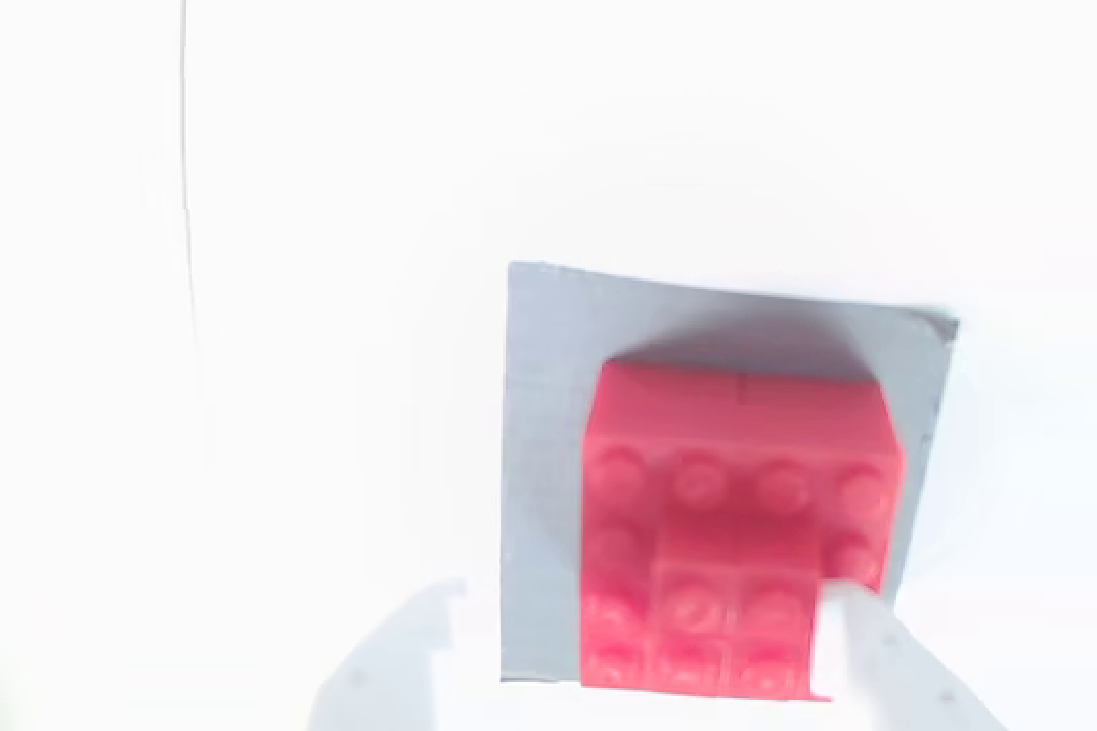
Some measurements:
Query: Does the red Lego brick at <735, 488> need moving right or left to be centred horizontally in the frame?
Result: left
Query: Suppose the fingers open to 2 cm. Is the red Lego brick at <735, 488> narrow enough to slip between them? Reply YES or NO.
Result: NO
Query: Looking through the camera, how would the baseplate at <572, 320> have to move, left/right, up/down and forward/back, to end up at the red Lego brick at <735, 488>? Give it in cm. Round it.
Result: right 2 cm; down 2 cm; back 2 cm
